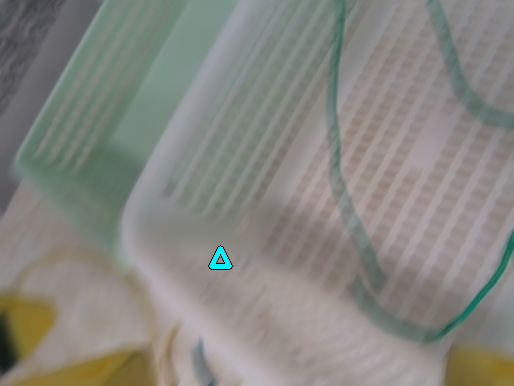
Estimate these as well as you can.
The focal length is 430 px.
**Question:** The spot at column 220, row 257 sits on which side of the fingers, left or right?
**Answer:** left

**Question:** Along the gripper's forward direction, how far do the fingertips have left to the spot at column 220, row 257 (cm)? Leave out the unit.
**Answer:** 19.8

